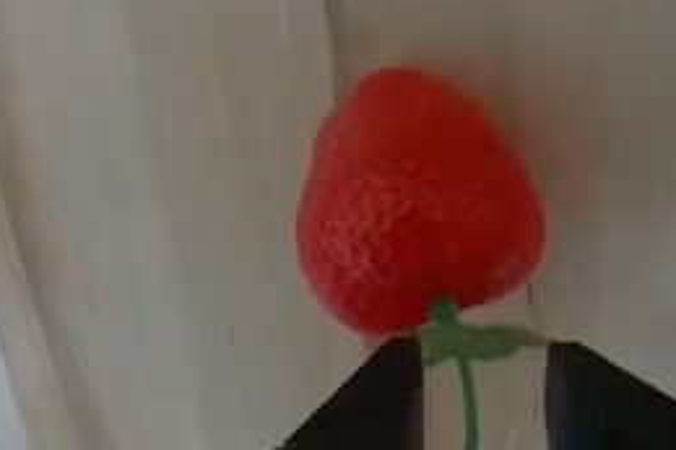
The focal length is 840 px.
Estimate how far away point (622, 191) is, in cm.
14.7
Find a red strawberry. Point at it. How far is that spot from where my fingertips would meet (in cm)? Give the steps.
Where the fingertips would meet: pixel (485, 386), depth ≈ 11.0 cm
Red strawberry: pixel (419, 219), depth ≈ 12.9 cm
Ahead = object depth − fingertip depth = 12.9 − 11.0 = 1.9 cm
Right of the fingertips ≈ -0.8 cm
Down from the fingertips ≈ -2.2 cm
Total distance = √(ahead² + right² + down²) = √(1.9² + (-0.8)² + (-2.2)²) = 3.0 cm
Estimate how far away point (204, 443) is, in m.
0.20
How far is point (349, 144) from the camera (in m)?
0.14
